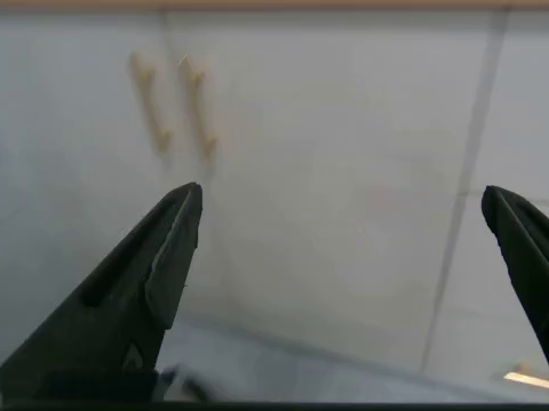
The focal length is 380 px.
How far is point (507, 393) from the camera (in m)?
0.777
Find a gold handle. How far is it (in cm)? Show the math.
Location: (142, 72)
Edge pixels: (136, 52), (166, 145)
Apparent size = sqrt((166 - 136)**2 + (145 - 52)**2) = 98 px
Real size ~ 14.4 cm
Depth = focal length * real size / apparent size = 380 * 14.4 / 98 = 55.8 cm
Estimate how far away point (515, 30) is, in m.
0.376
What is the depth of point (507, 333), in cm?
65.7
